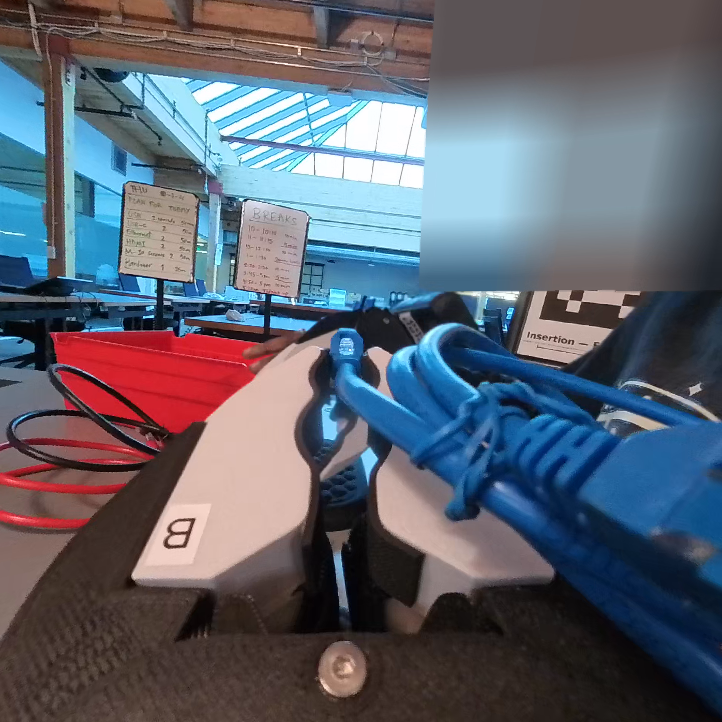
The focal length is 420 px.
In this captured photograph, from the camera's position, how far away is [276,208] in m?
1.552

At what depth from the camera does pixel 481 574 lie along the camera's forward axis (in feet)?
0.204

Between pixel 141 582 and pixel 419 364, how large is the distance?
6.3cm

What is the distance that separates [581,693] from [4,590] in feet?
0.949

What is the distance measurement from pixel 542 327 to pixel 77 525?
2.279 ft

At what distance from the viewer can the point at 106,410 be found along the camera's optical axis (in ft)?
1.643

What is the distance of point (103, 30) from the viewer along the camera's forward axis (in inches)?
150.71

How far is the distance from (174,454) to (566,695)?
0.244 ft

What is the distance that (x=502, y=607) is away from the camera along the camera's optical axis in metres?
0.058

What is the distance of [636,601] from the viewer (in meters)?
0.048

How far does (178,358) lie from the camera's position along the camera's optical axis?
44.9 cm

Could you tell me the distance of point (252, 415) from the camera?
3.73 inches

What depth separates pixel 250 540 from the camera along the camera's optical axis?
0.218 ft

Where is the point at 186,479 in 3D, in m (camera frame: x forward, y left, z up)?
(0.078, 0.034, -0.023)

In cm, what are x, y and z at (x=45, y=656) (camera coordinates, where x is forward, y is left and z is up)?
(5.1, 4.1, -3.9)

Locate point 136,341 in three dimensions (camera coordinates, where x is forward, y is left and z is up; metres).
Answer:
(0.622, 0.342, 0.025)

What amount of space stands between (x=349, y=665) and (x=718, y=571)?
0.040 metres
